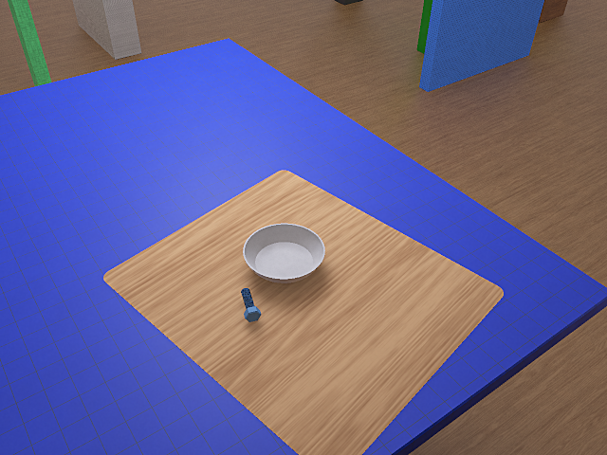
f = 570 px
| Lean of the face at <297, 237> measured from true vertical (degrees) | 37 |
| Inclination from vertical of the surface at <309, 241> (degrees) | 34 |
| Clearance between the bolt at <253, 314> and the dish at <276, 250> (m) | 0.022 |
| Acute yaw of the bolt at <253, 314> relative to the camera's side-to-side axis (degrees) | 73 |
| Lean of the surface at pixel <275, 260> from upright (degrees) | 90 |
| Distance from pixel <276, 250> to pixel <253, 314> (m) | 0.131 |
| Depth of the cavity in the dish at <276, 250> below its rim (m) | 0.022 |
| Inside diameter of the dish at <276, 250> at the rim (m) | 0.110 |
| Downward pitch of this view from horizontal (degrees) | 40 |
